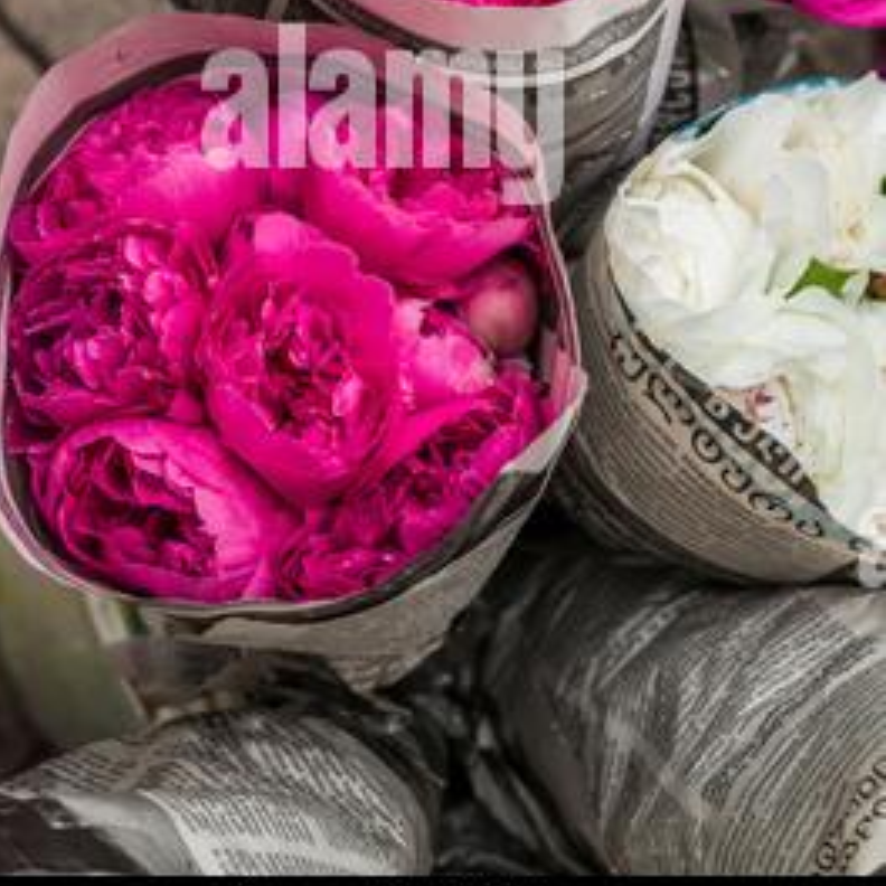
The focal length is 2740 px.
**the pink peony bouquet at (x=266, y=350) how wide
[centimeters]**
22.3 centimeters

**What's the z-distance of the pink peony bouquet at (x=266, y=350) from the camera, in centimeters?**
103.0 centimeters

